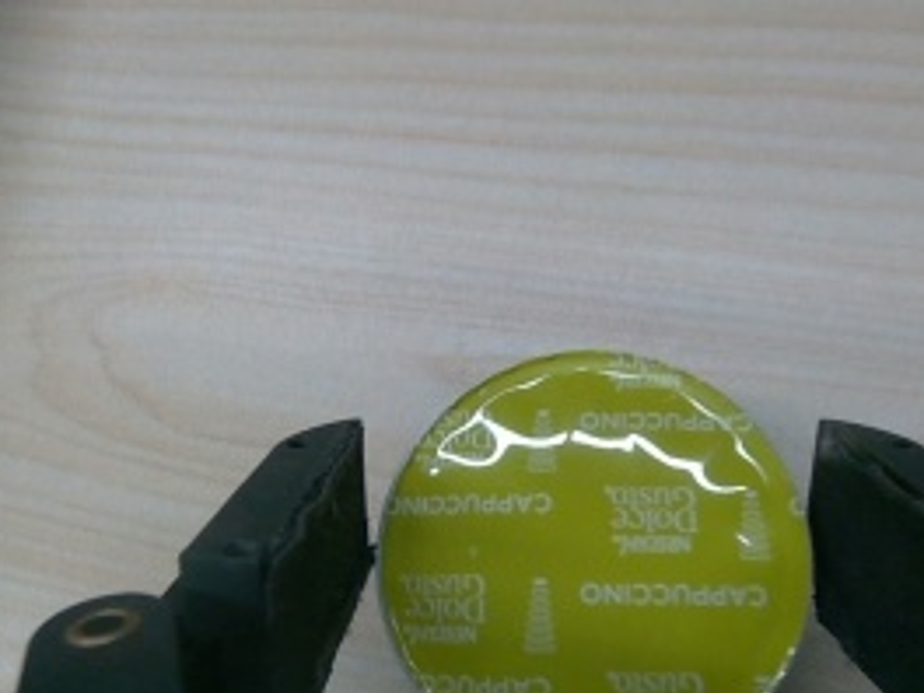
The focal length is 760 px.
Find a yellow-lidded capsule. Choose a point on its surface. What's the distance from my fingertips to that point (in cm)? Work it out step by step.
Where the fingertips would meet: pixel (580, 463), depth ≈ 11.2 cm
Yellow-lidded capsule: pixel (593, 582), depth ≈ 7.6 cm
Ahead = object depth - fingertip depth = 7.6 - 11.2 = -3.6 cm
Right of the fingertips ≈ -0.2 cm
Down from the fingertips ≈ 1.0 cm
Total distance = √(ahead² + right² + down²) = √((-3.6)² + (-0.2)² + 1.0²) = 3.7 cm
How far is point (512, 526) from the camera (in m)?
0.078
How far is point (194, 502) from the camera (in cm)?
13.8
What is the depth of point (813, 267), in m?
0.138
